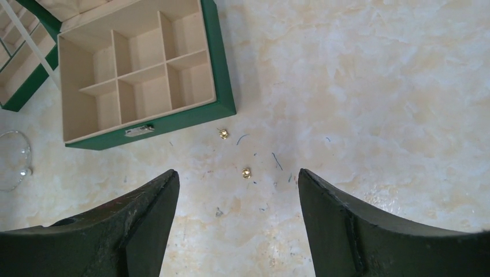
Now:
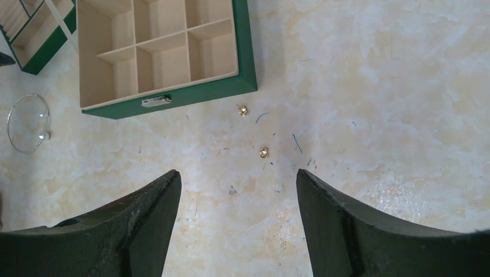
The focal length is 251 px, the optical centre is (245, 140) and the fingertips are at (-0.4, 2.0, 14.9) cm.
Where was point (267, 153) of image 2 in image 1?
[249, 173]
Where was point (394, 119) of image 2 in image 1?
[363, 132]
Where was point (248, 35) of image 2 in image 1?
[224, 63]
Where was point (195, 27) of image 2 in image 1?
[173, 59]
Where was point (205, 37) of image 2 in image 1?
[183, 68]
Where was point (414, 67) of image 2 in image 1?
[375, 84]
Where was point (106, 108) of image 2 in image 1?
[90, 140]
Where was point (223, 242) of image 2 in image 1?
[213, 265]
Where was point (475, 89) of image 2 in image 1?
[430, 101]
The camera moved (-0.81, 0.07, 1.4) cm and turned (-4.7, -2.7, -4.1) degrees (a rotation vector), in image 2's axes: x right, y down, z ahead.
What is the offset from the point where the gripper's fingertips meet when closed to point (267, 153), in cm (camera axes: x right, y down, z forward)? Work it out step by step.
In image 1: (249, 173)
Lens distortion: small
With the camera's turn undone = (249, 173) rotated by (4.7, 2.7, 4.1) degrees = (259, 153)
Shift in x = 259 - 267 = -8 px, too small to triangulate
Depth by eye ≈ 30.5 cm
Right of the camera = (x - centre x) × depth / focal length = (267 - 245) × 30.5 / 251 = 2.7 cm
Down from the camera = (y - centre y) × depth / focal length = (153 - 140) × 30.5 / 251 = 1.6 cm
Offset = (right, down, depth) - fingertips = (2.7, 1.6, 30.5) - (-0.4, 2.0, 14.9) = (3.1, -0.4, 15.6) cm
Between the fingers? no
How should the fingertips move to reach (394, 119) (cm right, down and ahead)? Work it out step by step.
In image 1: (363, 132)
Lens distortion: small
With the camera's turn undone = (363, 132) rotated by (4.7, 2.7, 4.1) degrees = (379, 120)
Shift in x = 379 - 394 = -15 px
Pixels from centre = 379 - 245 = 134 px
Depth = (focal length × move right - pixels from centre × move ahead) / shift = (251 × (-0.81) - 134 × 1.4) / (-15) = (-203.31 - 187.6) / (-15) = -390.91 / (-15) = 26.1 cm
Right of the camera ≈ 15.7 cm
Down from the camera ≈ -2.2 cm
Offset = (right, down, depth) - fingertips = (15.7, -2.2, 26.1) - (-0.4, 2.0, 14.9) = (16.1, -4.2, 11.2) cm
Between the fingers? no
